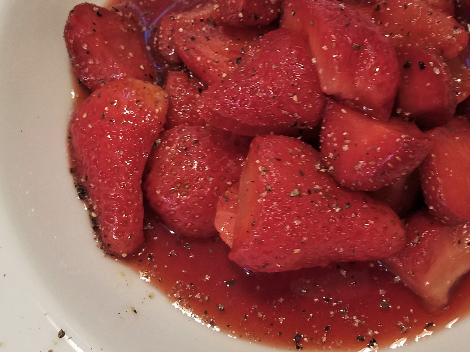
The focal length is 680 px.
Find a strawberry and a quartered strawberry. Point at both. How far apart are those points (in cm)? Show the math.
Strawberry: pixel (304, 213), depth ~ 13.5 cm
Quartered strawberry: pixel (116, 156), depth ~ 14.7 cm
Offset across the image ~ 4.0 cm
Depth offset = 14.7 - 13.5 = 1.2 cm
Straight-line distance = sqrt(offset across the image**2 + depth offset**2) = sqrt(4.0**2 + 1.2**2) = 4.2 cm
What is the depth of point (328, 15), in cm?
14.1
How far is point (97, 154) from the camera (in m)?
0.15
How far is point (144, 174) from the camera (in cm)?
15.3
